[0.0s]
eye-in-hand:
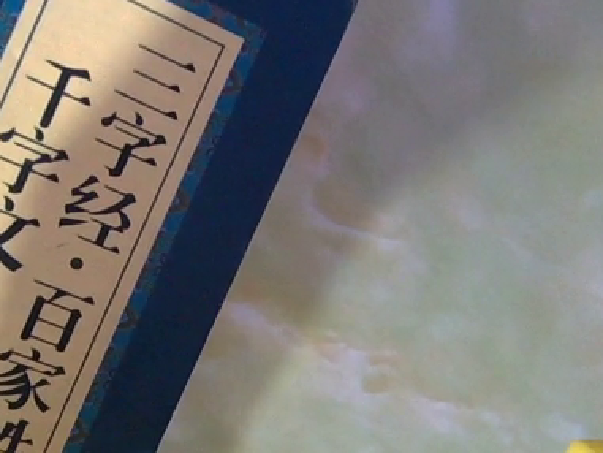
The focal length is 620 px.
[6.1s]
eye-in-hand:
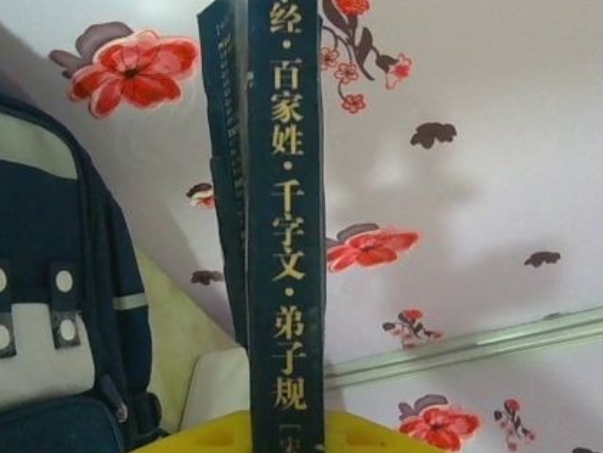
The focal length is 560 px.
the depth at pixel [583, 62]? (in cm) Approximately 48.3 cm.
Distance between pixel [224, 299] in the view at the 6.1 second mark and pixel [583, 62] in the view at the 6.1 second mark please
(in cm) Around 47.7 cm.
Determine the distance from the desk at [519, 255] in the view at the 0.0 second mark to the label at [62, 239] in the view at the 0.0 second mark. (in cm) Approximately 9.7 cm.
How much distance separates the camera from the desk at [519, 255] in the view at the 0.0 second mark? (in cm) It's roughly 14.1 cm from the lens.
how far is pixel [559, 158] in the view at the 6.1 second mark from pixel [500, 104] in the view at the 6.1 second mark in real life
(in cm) ~10.4 cm
